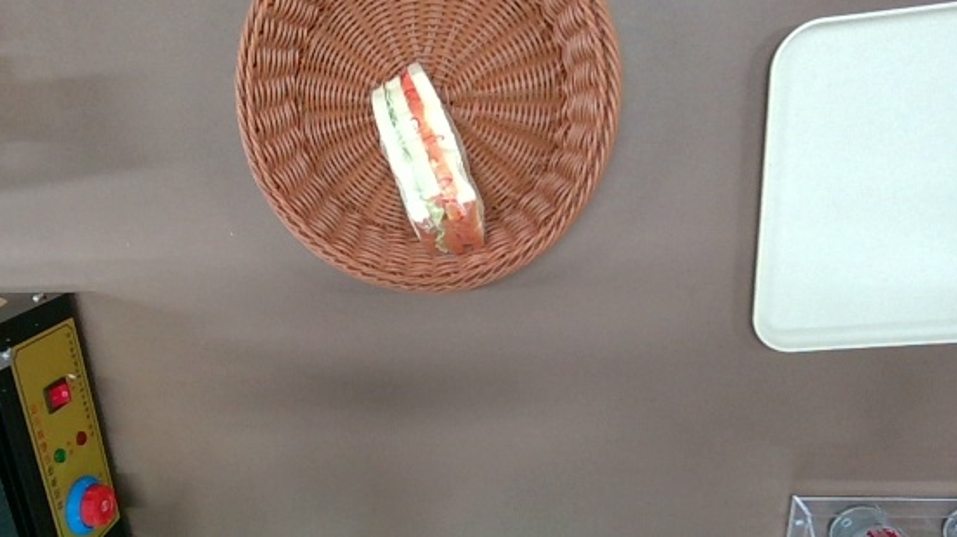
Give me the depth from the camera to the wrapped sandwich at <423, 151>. Roughly 47.6 centimetres from the viewpoint.
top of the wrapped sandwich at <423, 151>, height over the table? It reaches 13.2 centimetres.
